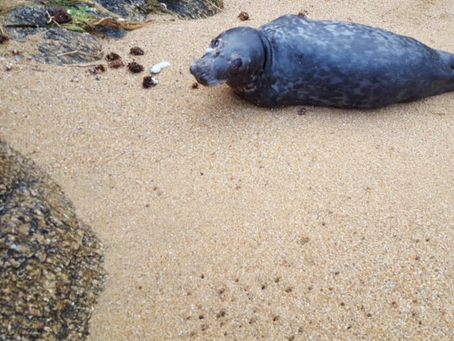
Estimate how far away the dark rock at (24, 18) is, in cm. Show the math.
Endpoints: (4, 16), (50, 16)
Real size: about 37.7 cm
Size in pixels = 50 - 4 = 46 px
Focal length: about 420 px
Depth = focal length * real size / size in pixels = 420 * 37.7 / 46 = 344.2 cm
